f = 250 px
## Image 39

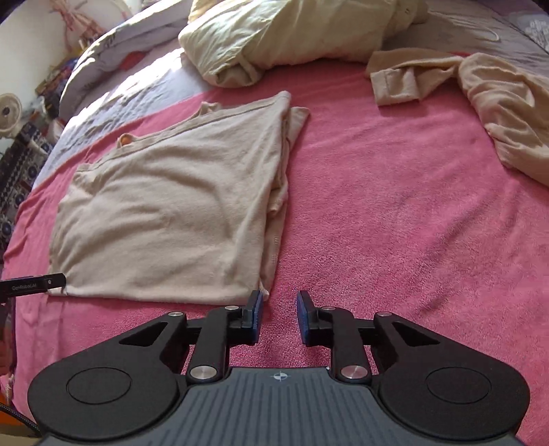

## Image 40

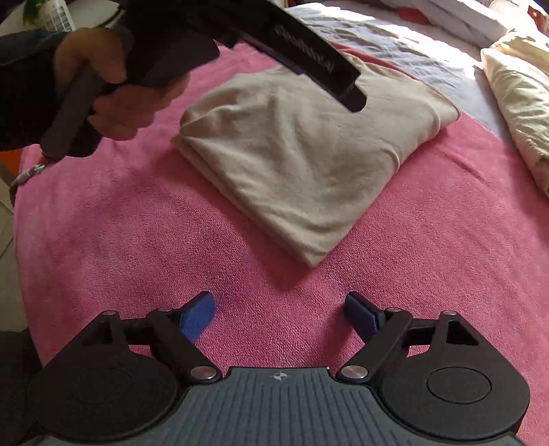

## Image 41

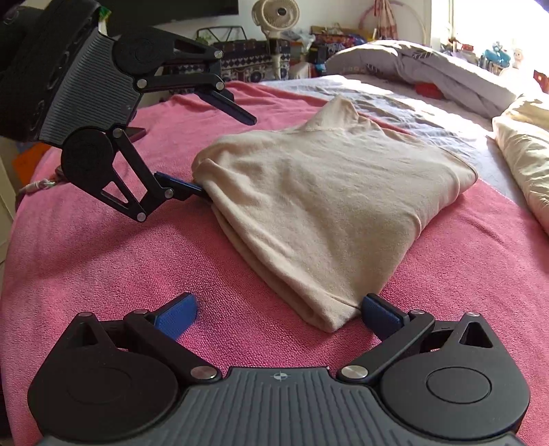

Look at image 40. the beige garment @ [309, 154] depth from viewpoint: 20cm.
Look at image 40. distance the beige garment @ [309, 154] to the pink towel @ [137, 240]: 16cm.
